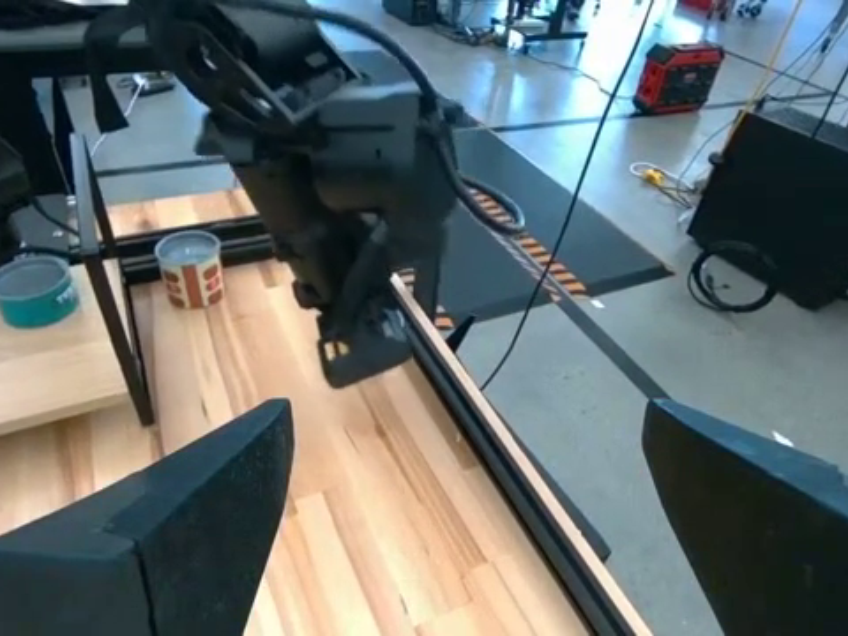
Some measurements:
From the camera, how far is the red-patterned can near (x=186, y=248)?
about 0.61 metres
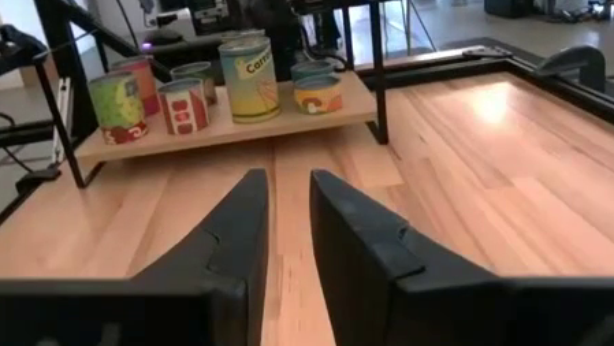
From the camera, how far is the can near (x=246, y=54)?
about 0.55 metres
